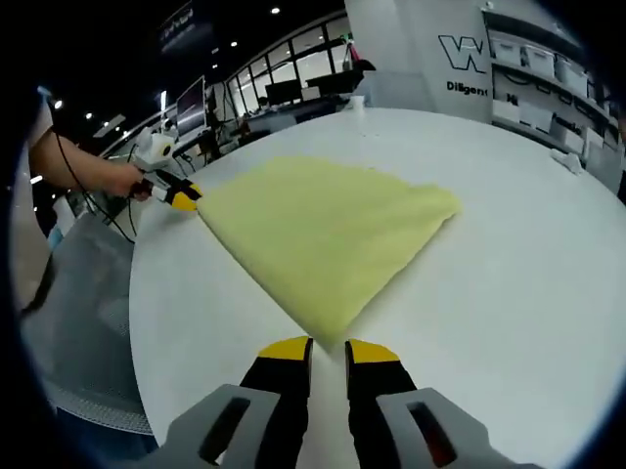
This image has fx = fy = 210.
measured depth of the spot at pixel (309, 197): 25.8 centimeters
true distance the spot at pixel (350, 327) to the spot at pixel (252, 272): 10.5 centimeters
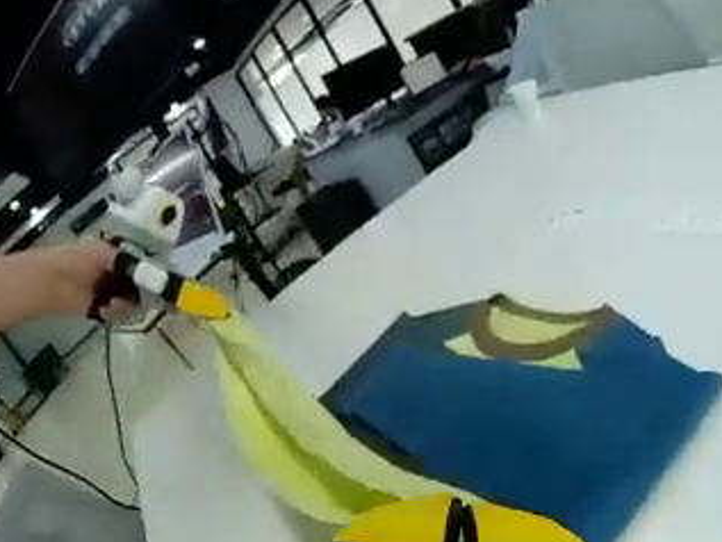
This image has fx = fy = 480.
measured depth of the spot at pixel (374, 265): 74.2 centimeters
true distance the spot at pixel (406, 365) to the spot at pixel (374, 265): 31.7 centimeters
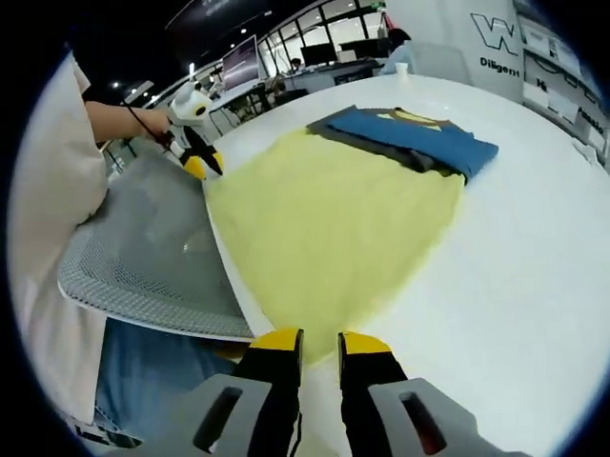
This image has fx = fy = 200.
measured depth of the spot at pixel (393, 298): 13.8 centimeters
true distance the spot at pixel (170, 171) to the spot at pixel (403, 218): 43.1 centimeters
